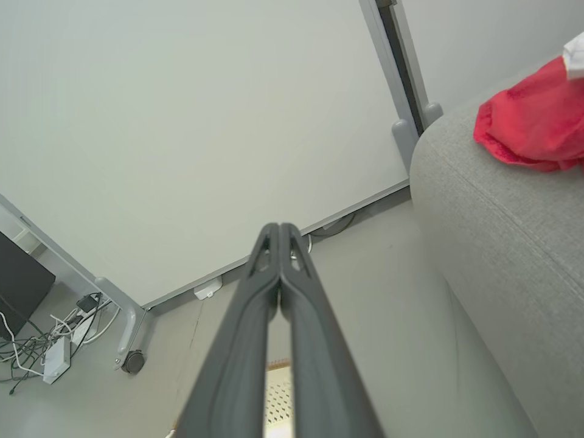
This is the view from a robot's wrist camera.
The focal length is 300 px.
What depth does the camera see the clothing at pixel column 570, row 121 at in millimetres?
210 millimeters.
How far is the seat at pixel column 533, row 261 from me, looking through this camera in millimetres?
227 millimeters.
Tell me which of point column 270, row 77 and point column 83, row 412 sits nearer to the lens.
Point column 270, row 77.
